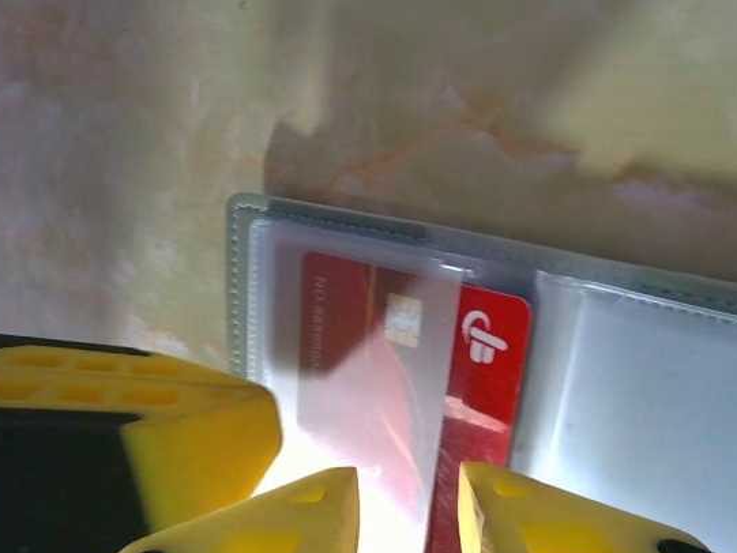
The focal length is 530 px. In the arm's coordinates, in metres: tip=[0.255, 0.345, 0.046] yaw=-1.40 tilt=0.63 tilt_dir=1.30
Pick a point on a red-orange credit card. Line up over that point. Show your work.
Red-orange credit card: at (412, 360)
Going straight down, the gripper lands at: (468, 437)
Error right in the image ≈ -0.013 m
Error up in the image ≈ 0.015 m
Image right, in the arm's axes = (cos(yaw), sin(yaw)) = (cos(-1.40), sin(-1.40)) = (0.170, -0.985)
Image up, in the arm's axes = (-sin(yaw), cos(yaw)) = (0.985, 0.170)
Move = error right * image right + error up * image up = -0.013 * (0.170, -0.985) + 0.015 * (0.985, 0.170) = (0.013, 0.015) m
Target = tip + move = (0.255, 0.345) + (0.013, 0.015) = (0.268, 0.360) m
Distance to move = sqrt(0.013^2 + 0.015^2) = 0.01985 m
Lined up before the move (within 0.02 m)? 0.01985 < 0.02, so yes
